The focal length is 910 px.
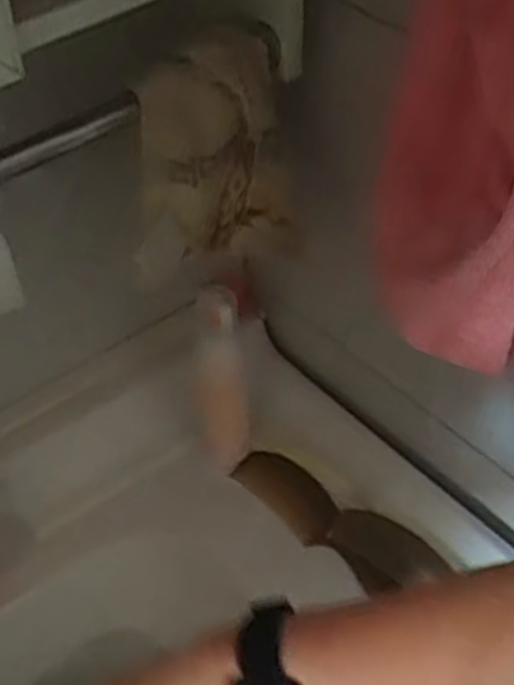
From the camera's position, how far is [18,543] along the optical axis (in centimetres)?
78.8

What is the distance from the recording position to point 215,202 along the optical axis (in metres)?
0.665

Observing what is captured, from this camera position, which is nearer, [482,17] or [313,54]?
[482,17]

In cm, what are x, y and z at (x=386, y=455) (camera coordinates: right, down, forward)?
(11.5, 10.2, 81.7)

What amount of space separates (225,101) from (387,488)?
372 mm

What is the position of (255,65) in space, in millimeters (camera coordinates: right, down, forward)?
(-2, -180, 620)

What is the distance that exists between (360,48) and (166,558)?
447 mm

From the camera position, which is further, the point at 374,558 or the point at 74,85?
the point at 374,558

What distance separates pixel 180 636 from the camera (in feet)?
2.667

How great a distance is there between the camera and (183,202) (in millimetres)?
643

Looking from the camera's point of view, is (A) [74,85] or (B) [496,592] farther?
(A) [74,85]

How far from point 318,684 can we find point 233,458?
41.3cm

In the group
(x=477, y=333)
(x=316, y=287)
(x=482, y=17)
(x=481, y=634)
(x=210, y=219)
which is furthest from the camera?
(x=316, y=287)

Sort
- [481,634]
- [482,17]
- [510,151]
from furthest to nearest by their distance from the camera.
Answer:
[510,151], [482,17], [481,634]

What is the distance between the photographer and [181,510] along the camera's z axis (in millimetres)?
809

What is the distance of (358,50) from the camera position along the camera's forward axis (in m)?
0.680

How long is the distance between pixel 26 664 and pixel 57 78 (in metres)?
0.491

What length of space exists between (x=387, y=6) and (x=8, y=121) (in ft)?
0.838

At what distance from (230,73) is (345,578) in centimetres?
41.2

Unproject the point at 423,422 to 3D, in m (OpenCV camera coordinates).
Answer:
(0.142, 0.070, 0.789)

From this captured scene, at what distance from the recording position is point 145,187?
0.621 metres

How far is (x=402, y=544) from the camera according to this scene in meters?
0.781

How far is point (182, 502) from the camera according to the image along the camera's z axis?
81.2 centimetres
